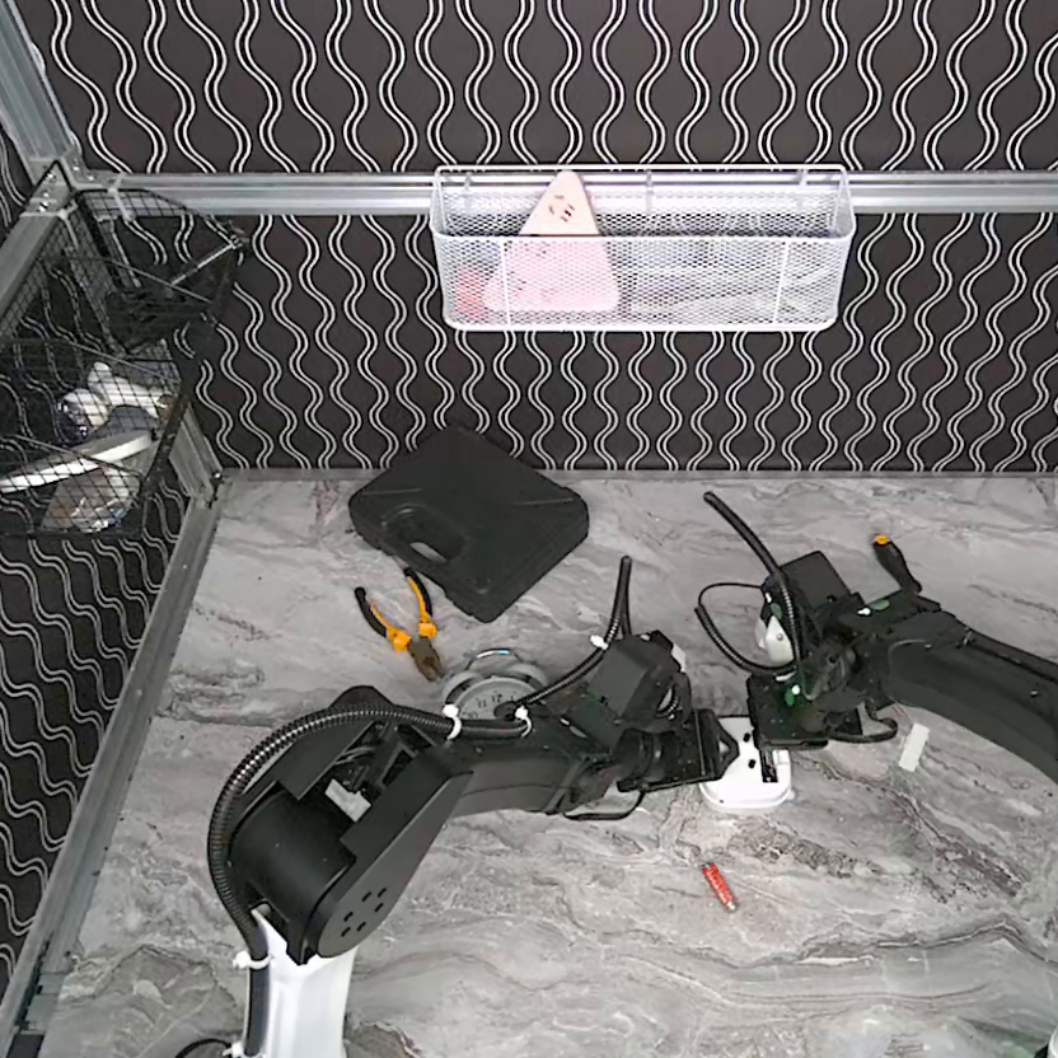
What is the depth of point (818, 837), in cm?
93.1
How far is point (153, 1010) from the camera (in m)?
0.830
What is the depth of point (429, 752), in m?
0.534
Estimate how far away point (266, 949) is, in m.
0.548
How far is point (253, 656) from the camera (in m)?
1.058
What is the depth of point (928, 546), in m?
1.165
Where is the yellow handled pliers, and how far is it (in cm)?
(421, 647), 105.5 cm
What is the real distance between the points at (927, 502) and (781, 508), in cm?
19.0
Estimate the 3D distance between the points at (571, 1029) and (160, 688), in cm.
57.9
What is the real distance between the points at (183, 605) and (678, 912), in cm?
67.5
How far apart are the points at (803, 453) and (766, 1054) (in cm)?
73.2
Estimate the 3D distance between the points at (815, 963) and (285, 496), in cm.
83.1
